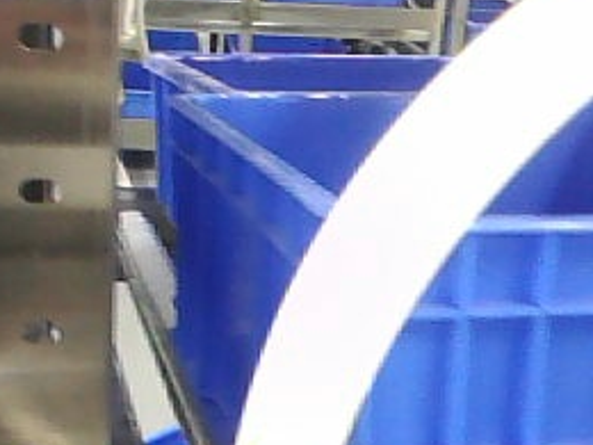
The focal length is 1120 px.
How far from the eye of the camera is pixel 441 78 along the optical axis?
0.330ft

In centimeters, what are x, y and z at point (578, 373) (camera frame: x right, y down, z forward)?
(9.1, 4.9, 36.9)

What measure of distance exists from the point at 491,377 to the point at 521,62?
276 mm

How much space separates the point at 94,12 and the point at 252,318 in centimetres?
18.8

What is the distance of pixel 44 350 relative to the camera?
369mm

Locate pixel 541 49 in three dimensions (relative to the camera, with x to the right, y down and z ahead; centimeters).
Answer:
(2.1, -1.5, 9.8)

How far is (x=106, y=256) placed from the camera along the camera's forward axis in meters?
0.348

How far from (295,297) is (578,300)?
0.900ft

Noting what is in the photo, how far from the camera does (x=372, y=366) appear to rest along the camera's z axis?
0.101 m

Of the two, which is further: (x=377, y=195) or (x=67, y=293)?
(x=67, y=293)

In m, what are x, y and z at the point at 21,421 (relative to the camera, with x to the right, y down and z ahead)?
(-0.094, 0.068, 0.378)

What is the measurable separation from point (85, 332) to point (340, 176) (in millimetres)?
429

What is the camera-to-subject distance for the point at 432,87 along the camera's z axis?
101 mm

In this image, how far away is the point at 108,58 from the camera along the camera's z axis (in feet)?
1.065

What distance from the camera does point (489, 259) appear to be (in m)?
0.353

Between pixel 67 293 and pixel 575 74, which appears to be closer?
pixel 575 74

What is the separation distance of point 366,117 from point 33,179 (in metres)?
0.461

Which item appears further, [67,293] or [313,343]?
[67,293]

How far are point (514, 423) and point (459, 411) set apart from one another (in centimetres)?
2.1

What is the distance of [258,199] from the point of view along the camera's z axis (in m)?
0.448

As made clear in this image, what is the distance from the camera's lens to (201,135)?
0.561m
